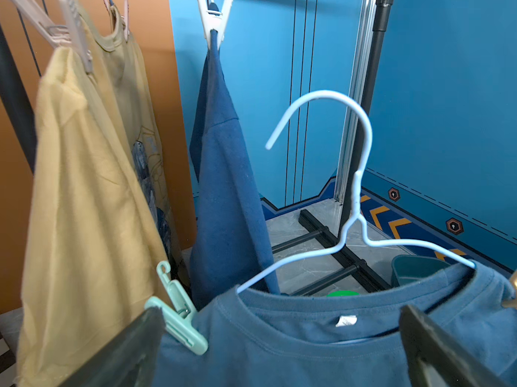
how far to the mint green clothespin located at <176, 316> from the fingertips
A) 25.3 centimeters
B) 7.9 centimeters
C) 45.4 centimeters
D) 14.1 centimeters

D) 14.1 centimeters

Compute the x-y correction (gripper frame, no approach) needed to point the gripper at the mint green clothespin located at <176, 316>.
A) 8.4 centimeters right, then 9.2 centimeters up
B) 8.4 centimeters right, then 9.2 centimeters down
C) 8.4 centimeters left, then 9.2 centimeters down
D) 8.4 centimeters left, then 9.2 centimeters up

C) 8.4 centimeters left, then 9.2 centimeters down

